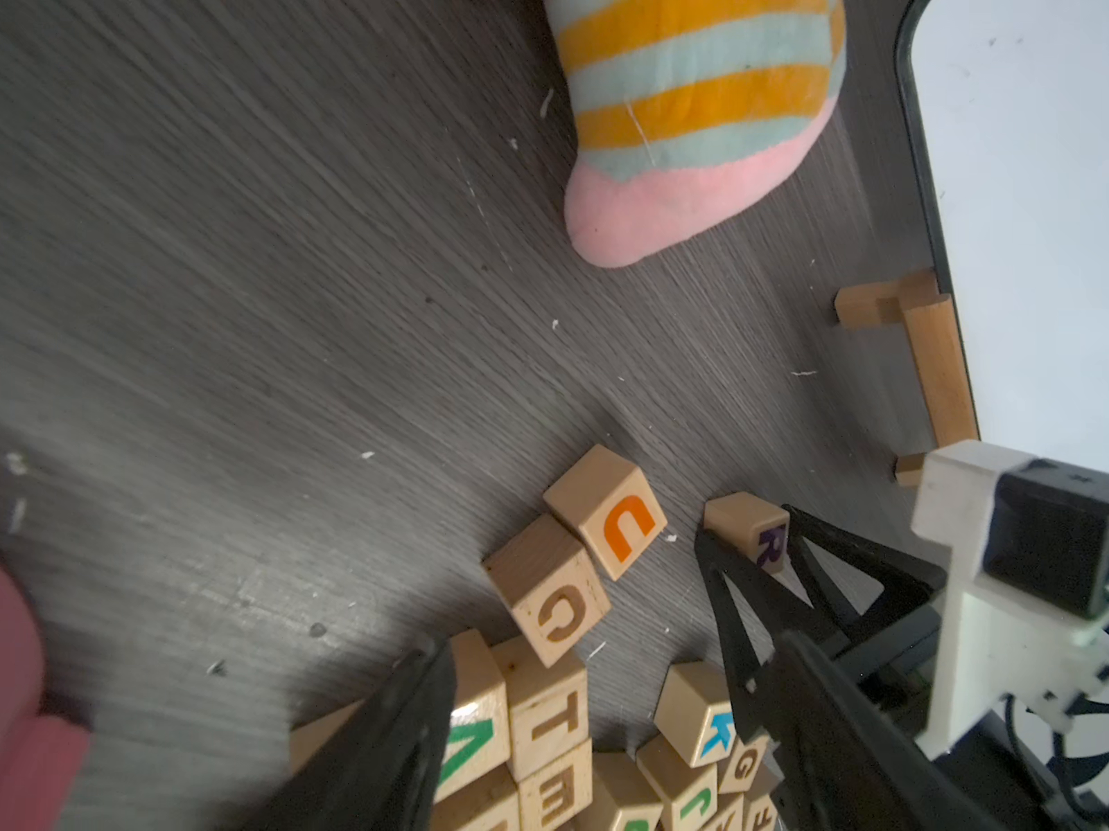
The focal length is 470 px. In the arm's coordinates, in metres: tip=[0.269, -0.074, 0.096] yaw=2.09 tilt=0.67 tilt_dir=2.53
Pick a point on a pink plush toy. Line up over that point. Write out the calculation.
Pink plush toy: at (705, 84)
Where the gripper would land: (463, 517)
Error right in the picture ≈ 0.038 m
Error up in the picture ≈ 0.113 m
Picture right, in the arm's axes = (cos(yaw), sin(yaw)) = (cos(2.09), sin(2.09)) = (-0.496, 0.868)
Picture up, in the arm's axes = (-sin(yaw), cos(yaw)) = (-0.868, -0.496)
Move = error right × picture right + error up × picture up = 0.038 × (-0.496, 0.868) + 0.113 × (-0.868, -0.496) = (-0.117, -0.023) m
Target = tip + move = (0.269, -0.074) + (-0.117, -0.023) = (0.152, -0.097) m
Length of the move = √((-0.117)² + (-0.023)²) = 0.119 m
Lined up before moving (within 0.02 m)? 0.119 ≥ 0.02, so no
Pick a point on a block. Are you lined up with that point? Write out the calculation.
Block: at (603, 500)
Where the gripper would land: (463, 517)
Error right in the picture ≈ 0.039 m
Error up in the picture ≈ 0.005 m
Picture right, in the arm's axes = (cos(yaw), sin(yaw)) = (cos(2.09), sin(2.09)) = (-0.496, 0.868)
Picture up, in the arm's axes = (-sin(yaw), cos(yaw)) = (-0.868, -0.496)
Move = error right × picture right + error up × picture up = 0.039 × (-0.496, 0.868) + 0.005 × (-0.868, -0.496) = (-0.024, 0.031) m
Target = tip + move = (0.269, -0.074) + (-0.024, 0.031) = (0.245, -0.043) m
Length of the move = √((-0.024)² + 0.031²) = 0.039 m
Lined up (within 0.02 m)? 0.039 ≥ 0.02, so no
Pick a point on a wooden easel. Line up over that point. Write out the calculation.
Wooden easel: at (904, 301)
Where the gripper would land: (463, 517)
Error right in the picture ≈ 0.204 m
Error up in the picture ≈ 0.067 m
Picture right, in the arm's axes = (cos(yaw), sin(yaw)) = (cos(2.09), sin(2.09)) = (-0.496, 0.868)
Picture up, in the arm's axes = (-sin(yaw), cos(yaw)) = (-0.868, -0.496)
Move = error right × picture right + error up × picture up = 0.204 × (-0.496, 0.868) + 0.067 × (-0.868, -0.496) = (-0.159, 0.144) m
Target = tip + move = (0.269, -0.074) + (-0.159, 0.144) = (0.110, 0.070) m
Length of the move = √((-0.159)² + 0.144²) = 0.215 m
Lined up before moving (within 0.02 m)? 0.215 ≥ 0.02, so no
